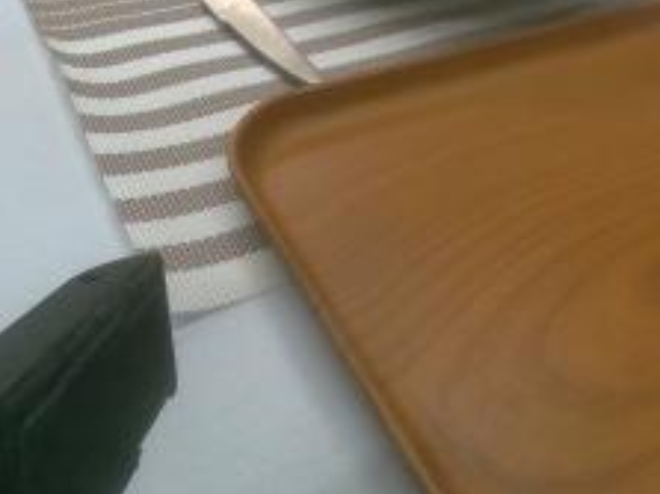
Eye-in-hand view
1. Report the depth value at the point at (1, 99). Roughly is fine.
231 millimetres
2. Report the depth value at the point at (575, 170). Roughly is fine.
215 millimetres
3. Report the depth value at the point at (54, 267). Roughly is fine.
182 millimetres
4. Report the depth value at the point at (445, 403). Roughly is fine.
156 millimetres
